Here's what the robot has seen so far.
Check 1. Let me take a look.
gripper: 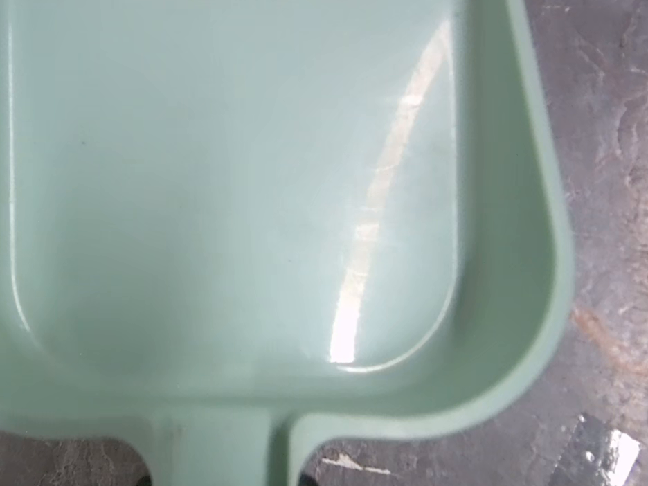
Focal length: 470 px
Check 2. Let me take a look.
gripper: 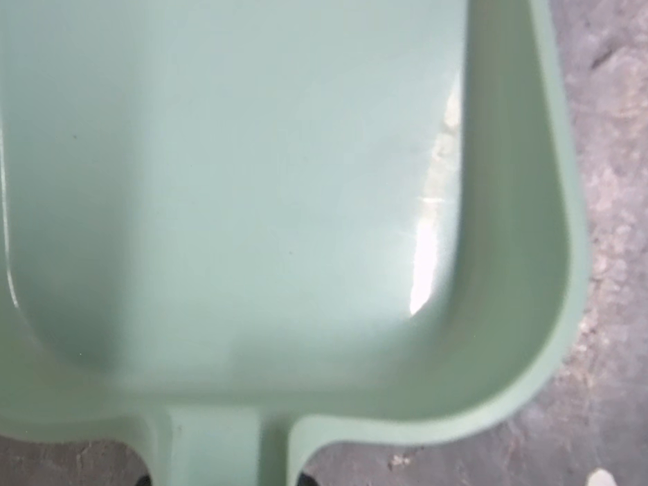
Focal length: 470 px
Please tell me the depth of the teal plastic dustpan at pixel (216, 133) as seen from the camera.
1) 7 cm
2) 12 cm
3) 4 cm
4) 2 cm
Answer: 2
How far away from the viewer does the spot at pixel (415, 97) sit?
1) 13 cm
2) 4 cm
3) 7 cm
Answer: 1
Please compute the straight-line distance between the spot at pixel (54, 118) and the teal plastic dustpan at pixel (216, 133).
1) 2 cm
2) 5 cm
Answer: 2
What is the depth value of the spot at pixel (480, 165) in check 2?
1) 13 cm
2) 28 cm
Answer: 1
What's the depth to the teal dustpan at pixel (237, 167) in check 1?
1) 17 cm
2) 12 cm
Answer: 2
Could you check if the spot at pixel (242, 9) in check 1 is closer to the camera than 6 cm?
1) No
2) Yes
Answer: 1
